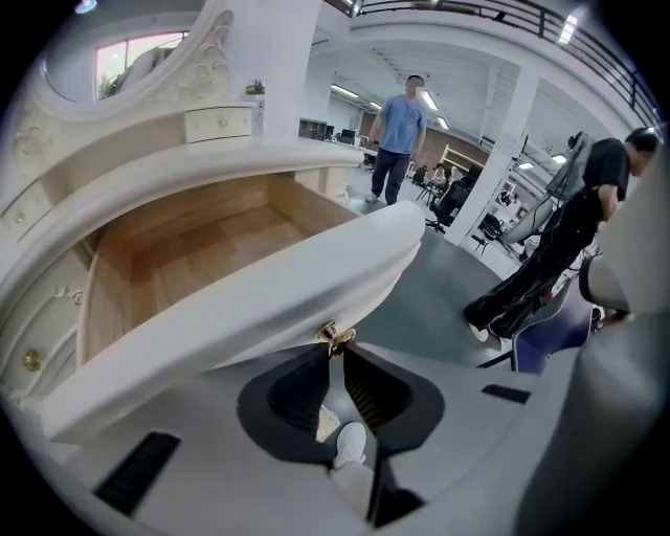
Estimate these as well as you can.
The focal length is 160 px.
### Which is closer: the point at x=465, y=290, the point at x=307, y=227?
point at x=307, y=227

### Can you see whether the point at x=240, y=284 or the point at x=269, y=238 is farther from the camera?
point at x=269, y=238

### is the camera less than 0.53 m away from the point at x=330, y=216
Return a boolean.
True

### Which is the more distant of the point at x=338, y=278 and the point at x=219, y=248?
point at x=219, y=248

